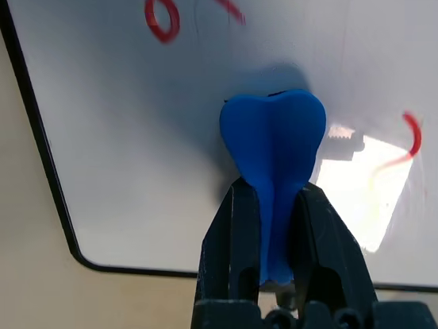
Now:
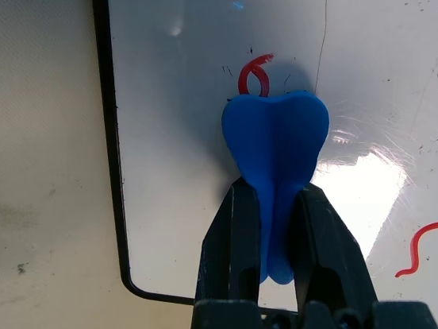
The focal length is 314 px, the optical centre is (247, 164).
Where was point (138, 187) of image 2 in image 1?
[71, 153]
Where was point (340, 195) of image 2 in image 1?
hidden
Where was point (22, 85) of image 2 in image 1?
out of view
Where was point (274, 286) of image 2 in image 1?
hidden
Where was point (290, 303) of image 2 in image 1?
hidden
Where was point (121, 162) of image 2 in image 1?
[47, 127]
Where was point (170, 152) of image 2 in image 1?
[95, 111]
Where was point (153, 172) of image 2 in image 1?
[83, 135]
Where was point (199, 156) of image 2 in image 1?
[125, 112]
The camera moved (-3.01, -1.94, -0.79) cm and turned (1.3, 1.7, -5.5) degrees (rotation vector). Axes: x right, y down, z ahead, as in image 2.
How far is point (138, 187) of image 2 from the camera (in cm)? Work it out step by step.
Match in image 1: (71, 153)
Lens distortion: small
Without the rotation = (71, 153) rotated by (-1.3, -1.7, 5.5) degrees = (60, 142)
Disparity in x = 60 − 138 = -78 px
Pixels from centre = 60 − 247 = -187 px
Depth = (focal length × move right − pixels from centre × move ahead) / disparity = (314 × (-3.01) − (-187) × (-0.79)) / (-78) = (-945.14 − 147.73) / (-78) = -1092.87 / (-78) = 14.0 cm
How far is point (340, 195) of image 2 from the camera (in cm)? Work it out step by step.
Match in image 1: hidden, so can't triangulate
Depth ≈ 13.8 cm
